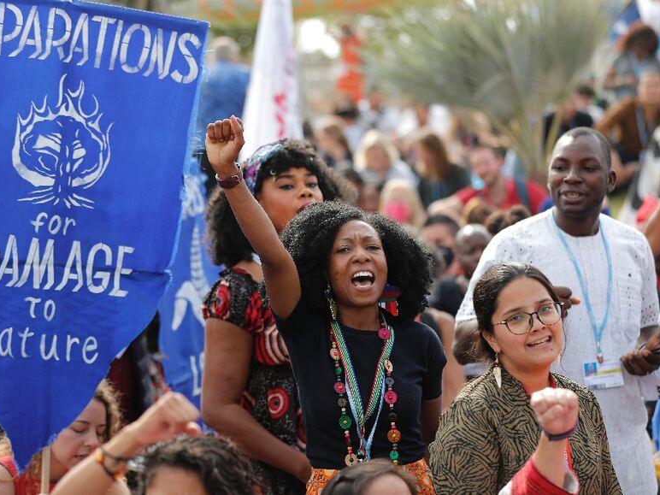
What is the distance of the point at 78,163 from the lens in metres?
7.02

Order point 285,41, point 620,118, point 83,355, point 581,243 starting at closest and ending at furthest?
point 83,355
point 581,243
point 285,41
point 620,118

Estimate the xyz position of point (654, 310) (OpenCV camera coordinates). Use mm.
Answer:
(1336, 261, 8480)

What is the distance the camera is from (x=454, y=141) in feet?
77.4

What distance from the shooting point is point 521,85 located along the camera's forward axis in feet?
54.2

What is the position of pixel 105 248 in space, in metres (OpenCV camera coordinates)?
(-0.76, 0.00, 7.02)

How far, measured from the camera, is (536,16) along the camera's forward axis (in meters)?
16.7

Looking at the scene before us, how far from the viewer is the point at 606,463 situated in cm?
677

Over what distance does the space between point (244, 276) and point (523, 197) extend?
23.1 ft

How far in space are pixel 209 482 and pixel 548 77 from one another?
37.9 feet

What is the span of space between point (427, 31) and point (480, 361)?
1069cm

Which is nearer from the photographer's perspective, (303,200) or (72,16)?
(72,16)

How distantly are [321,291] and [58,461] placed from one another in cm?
111

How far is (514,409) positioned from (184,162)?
149 centimetres

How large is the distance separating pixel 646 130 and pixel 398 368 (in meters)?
10.3

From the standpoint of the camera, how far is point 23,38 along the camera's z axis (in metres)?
6.92

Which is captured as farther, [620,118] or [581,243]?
[620,118]

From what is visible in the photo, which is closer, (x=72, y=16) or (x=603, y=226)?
(x=72, y=16)

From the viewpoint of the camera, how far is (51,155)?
6.98m

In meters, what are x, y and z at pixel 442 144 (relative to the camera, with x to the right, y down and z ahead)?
(0.97, -0.89, 17.78)

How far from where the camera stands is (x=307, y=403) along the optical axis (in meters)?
6.97

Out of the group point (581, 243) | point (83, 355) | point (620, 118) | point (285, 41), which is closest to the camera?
point (83, 355)

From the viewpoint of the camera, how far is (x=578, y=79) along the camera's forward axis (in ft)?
55.6
